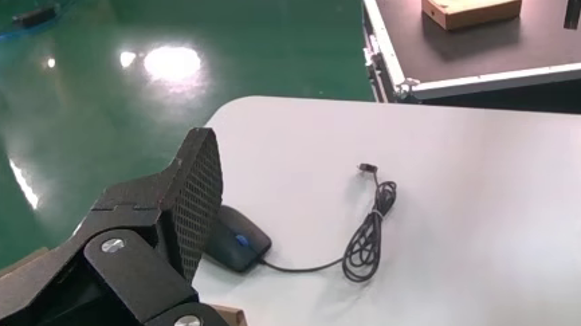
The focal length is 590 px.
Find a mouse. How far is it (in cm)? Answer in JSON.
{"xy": [238, 247], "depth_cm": 61.2}
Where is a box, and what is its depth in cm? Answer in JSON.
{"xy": [478, 3], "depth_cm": 171.7}
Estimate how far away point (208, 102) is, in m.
2.51
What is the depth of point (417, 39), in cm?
160.5
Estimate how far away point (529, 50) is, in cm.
156.1
